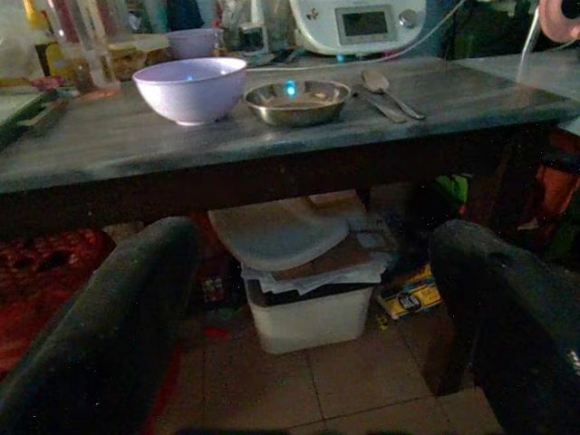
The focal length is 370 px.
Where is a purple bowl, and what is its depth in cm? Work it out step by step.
Pixel: (189, 86)
Opposite edges: (141, 95), (244, 88)
Size in the image = √((244 - 141)² + (95 - 88)²) = 103 px
Physical size ≈ 12.8 cm
Depth = focal length × physical size / size in the image = 370 × 12.8 / 103 = 46.0 cm
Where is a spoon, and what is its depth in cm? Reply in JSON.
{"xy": [376, 82], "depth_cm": 57.5}
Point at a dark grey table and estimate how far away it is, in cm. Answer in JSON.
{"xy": [110, 153], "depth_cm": 42.9}
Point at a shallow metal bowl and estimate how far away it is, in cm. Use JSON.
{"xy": [298, 100], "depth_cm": 52.7}
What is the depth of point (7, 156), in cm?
43.9
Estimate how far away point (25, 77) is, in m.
0.672
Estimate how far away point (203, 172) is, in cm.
43.4
